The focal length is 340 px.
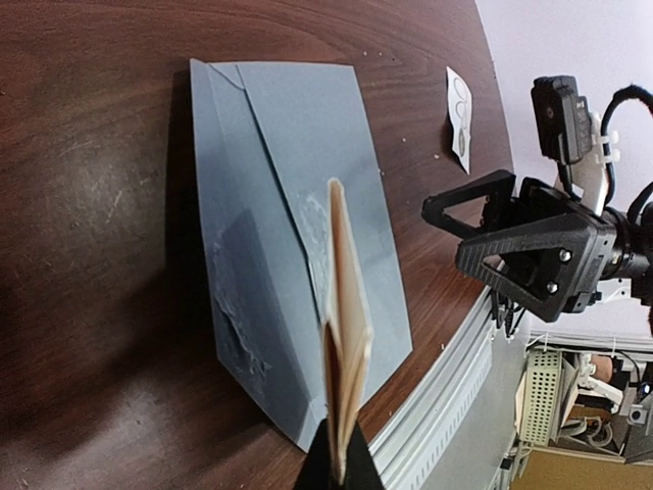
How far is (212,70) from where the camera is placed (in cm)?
13.4

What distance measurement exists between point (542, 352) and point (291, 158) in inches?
31.14

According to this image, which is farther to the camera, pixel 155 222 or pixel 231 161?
pixel 231 161

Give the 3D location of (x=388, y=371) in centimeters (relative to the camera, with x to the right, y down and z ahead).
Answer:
(3.9, 8.6, 24.3)

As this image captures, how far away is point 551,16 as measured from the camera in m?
0.455

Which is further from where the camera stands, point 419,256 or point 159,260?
point 419,256

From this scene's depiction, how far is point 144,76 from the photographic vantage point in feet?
0.366

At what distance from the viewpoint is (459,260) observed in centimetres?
18.2

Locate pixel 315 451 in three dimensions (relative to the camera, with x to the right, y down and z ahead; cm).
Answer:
(-0.5, 4.7, 7.3)

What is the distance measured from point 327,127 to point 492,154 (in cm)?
36.7

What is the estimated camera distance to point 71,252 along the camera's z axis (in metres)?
0.096

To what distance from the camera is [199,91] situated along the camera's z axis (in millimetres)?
127

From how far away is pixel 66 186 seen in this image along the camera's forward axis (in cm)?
9.4

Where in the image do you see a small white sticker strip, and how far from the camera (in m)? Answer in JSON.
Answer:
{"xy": [461, 114], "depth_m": 0.344}

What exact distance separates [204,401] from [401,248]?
0.176m

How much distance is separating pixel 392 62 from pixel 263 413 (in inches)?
10.56

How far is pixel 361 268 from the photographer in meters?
0.214

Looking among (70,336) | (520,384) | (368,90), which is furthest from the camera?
(520,384)
